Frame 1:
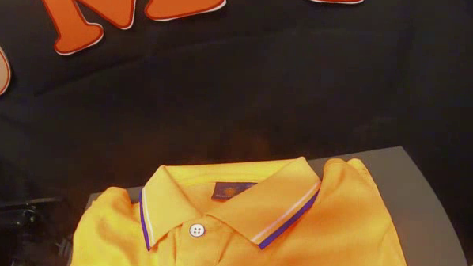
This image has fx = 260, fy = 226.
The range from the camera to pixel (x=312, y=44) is 51.6 centimetres.
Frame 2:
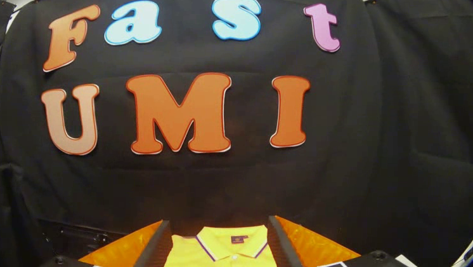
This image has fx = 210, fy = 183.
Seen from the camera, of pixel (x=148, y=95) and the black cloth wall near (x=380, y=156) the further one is the black cloth wall near (x=380, y=156).
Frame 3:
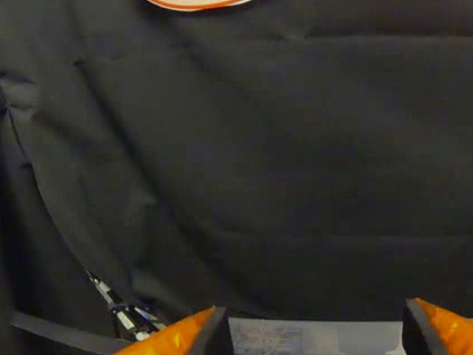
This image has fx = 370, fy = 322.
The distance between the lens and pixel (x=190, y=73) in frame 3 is 52.9 centimetres.
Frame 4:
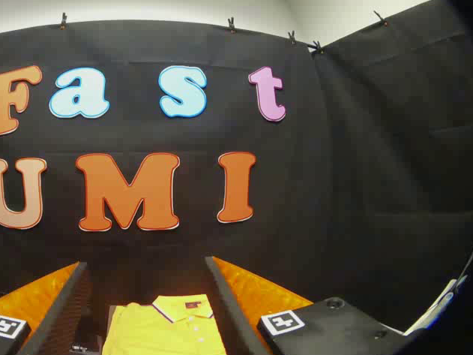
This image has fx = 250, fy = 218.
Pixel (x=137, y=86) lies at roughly 84.5 centimetres from the camera.
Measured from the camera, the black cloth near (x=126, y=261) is 78.4 centimetres away.
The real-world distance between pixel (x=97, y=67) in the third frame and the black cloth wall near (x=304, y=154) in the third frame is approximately 38.5 centimetres.
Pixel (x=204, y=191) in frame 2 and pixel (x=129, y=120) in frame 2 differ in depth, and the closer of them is pixel (x=129, y=120) in frame 2.
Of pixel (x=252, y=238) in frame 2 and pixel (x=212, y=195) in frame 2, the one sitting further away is pixel (x=212, y=195) in frame 2.
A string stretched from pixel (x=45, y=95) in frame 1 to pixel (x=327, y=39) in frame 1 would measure 65.3 centimetres.
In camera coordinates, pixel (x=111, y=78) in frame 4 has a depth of 80.0 centimetres.
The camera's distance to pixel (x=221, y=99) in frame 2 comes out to 72.0 centimetres.
